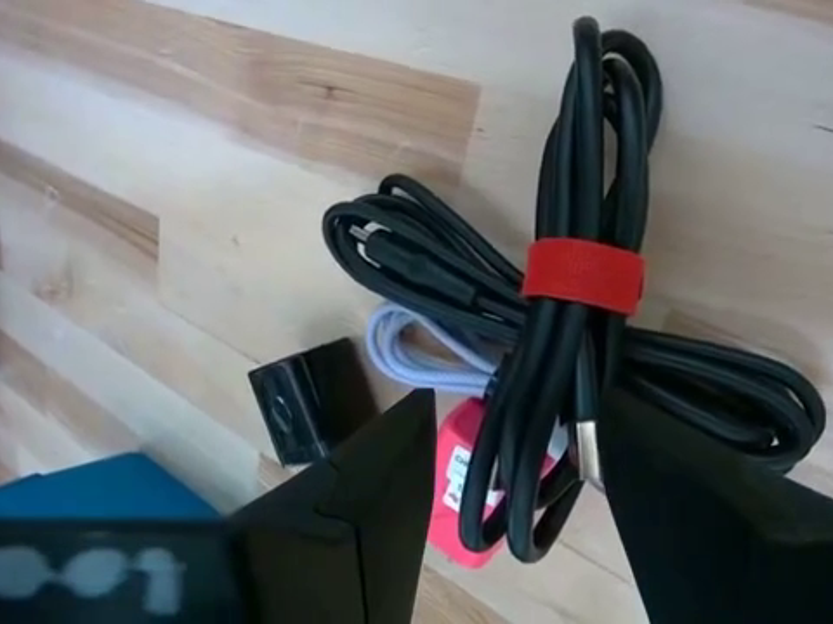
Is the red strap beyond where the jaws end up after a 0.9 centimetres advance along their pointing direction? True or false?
True
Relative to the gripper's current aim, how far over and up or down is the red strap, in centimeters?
1.4 to the right, 2.3 up
